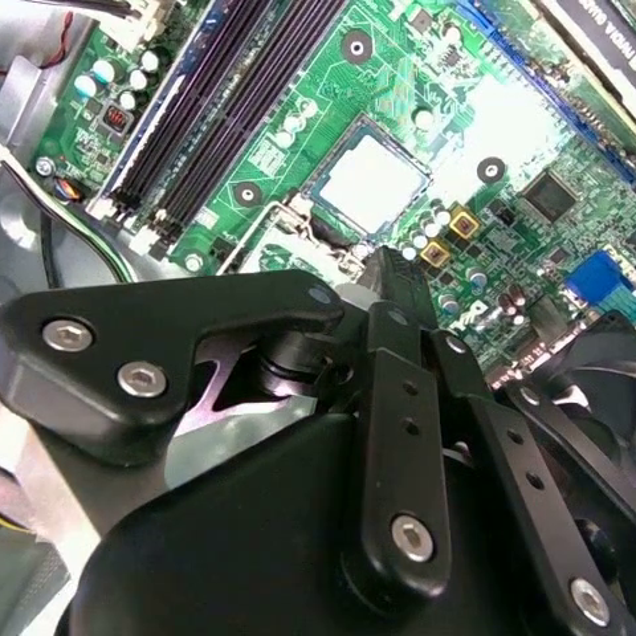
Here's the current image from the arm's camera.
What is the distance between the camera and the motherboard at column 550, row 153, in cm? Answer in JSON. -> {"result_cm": 22.2}
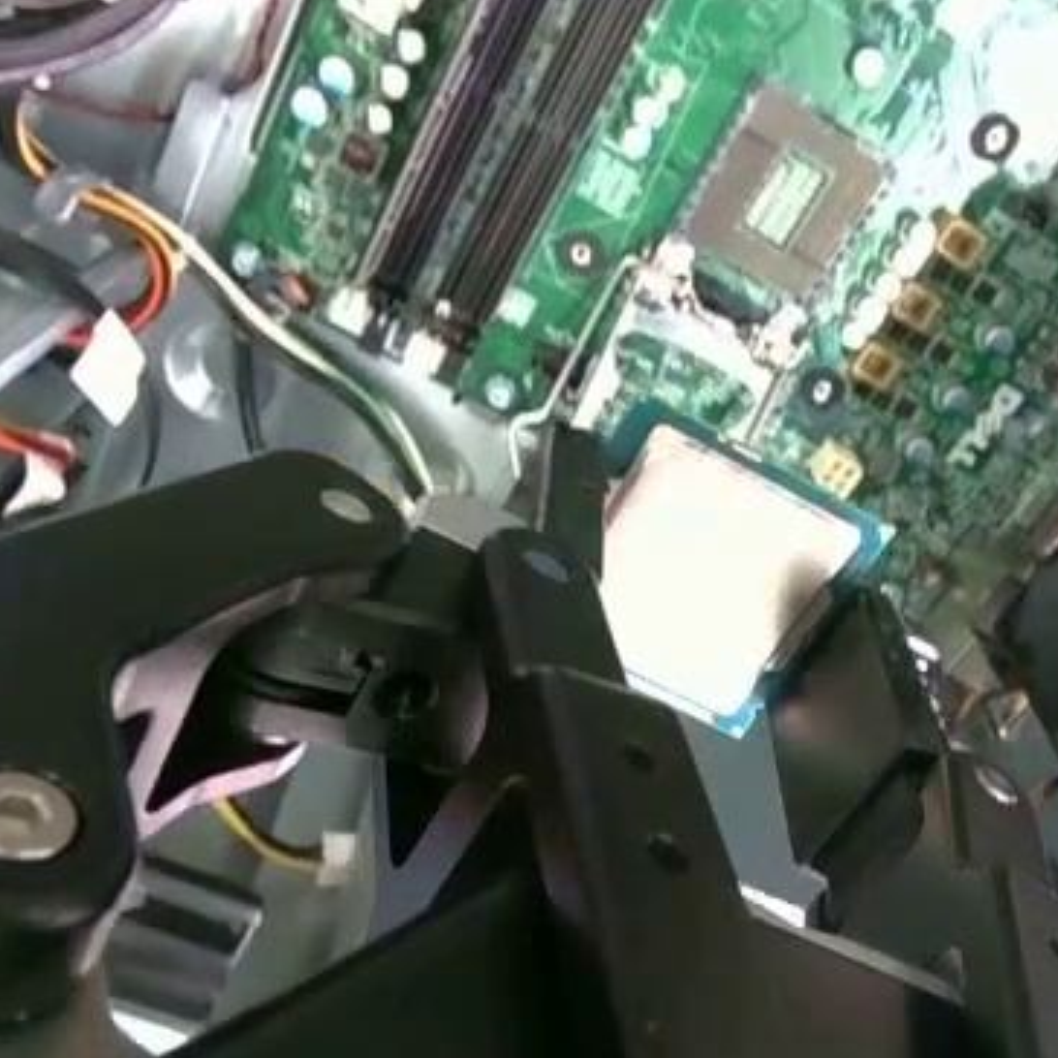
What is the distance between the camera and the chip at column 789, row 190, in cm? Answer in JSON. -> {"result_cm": 28.5}
